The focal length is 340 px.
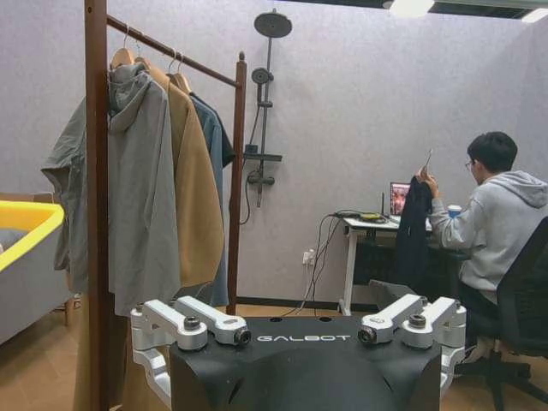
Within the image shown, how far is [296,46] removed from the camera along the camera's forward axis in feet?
7.64

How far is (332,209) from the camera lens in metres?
2.47

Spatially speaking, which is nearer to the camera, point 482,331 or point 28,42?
point 482,331

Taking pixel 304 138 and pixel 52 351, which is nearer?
pixel 52 351

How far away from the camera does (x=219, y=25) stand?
2317 mm

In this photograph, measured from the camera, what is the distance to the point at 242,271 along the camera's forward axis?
2.53m

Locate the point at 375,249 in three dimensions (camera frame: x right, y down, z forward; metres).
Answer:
(0.666, 0.261, 2.252)

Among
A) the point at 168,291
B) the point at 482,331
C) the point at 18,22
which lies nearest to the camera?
the point at 168,291

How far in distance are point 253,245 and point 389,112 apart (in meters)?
1.36

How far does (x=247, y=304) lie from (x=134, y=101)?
1.98 meters

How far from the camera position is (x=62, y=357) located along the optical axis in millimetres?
1665

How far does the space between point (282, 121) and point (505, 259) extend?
1.58 m

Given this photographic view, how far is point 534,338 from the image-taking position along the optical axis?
1366mm

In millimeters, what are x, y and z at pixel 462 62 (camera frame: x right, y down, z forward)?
(1304, -1028, 2334)

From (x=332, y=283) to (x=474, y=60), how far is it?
1867 millimetres

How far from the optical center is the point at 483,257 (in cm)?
149.9

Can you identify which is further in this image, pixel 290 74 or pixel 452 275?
pixel 290 74

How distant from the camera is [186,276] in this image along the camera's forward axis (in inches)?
35.00

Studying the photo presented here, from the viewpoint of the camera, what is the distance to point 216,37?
7.632ft

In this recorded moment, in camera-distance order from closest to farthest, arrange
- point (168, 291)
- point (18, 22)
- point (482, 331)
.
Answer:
point (168, 291)
point (482, 331)
point (18, 22)

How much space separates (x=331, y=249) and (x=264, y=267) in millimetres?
518

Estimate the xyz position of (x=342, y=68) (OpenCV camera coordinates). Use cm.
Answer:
(46.9, -98.5, 234.5)

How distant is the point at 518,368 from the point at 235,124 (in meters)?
1.90
